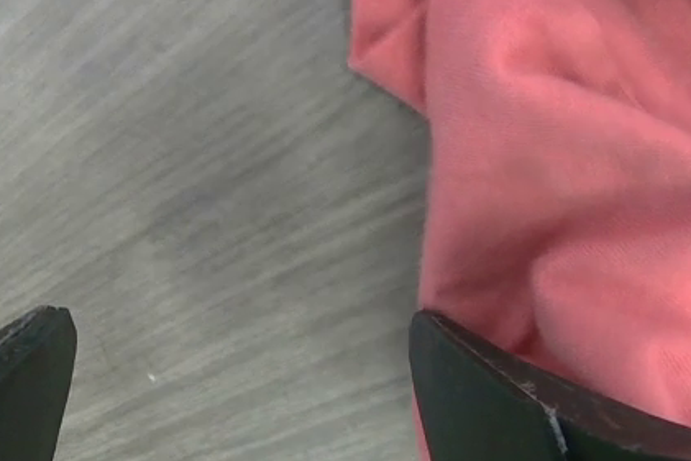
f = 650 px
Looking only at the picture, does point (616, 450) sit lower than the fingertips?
yes
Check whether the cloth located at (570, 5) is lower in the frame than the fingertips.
no
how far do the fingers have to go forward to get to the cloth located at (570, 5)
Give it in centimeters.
3.4
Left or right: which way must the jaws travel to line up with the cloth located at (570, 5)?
right
